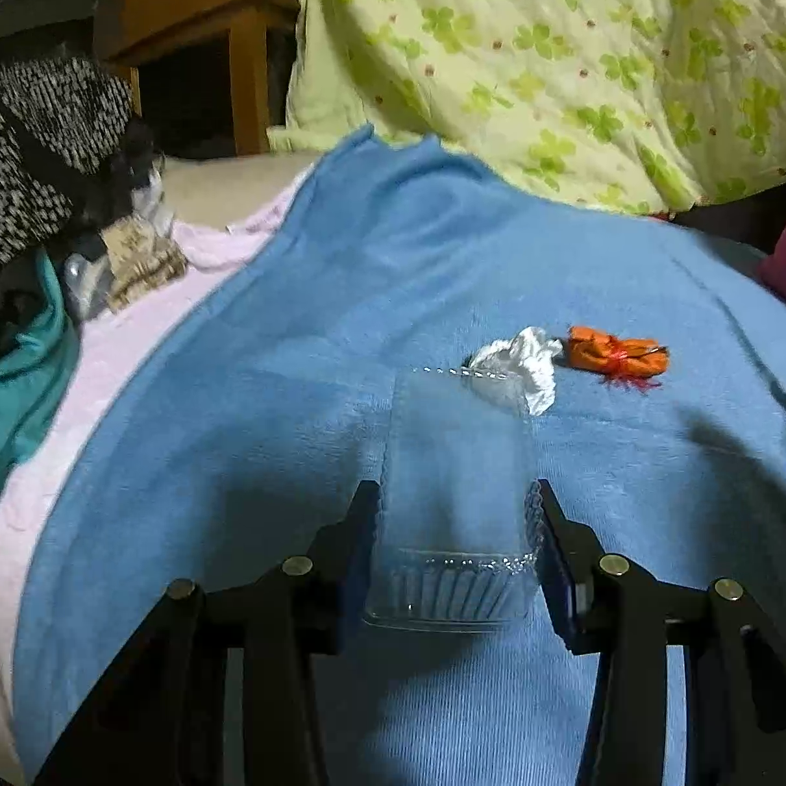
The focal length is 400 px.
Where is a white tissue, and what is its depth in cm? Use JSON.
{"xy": [528, 356], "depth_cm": 20.8}
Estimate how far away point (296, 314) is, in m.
0.302
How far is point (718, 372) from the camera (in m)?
0.266
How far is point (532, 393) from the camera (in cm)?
22.1
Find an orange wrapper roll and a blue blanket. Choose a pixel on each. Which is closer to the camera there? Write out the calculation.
Orange wrapper roll: at (621, 359), depth ≈ 25.1 cm
Blue blanket: at (243, 439), depth ≈ 20.6 cm
Comparison: 20.6 < 25.1
Closer: blue blanket
